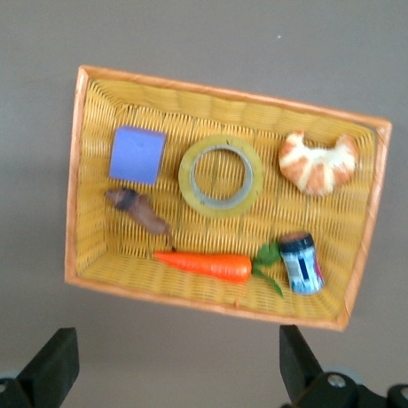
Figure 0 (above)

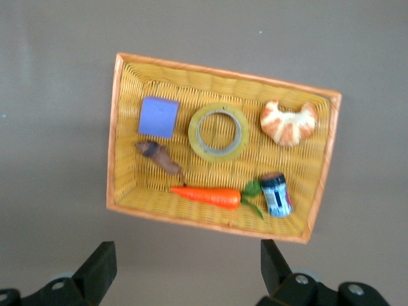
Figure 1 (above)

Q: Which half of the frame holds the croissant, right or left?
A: right
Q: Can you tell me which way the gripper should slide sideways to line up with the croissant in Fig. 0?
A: right
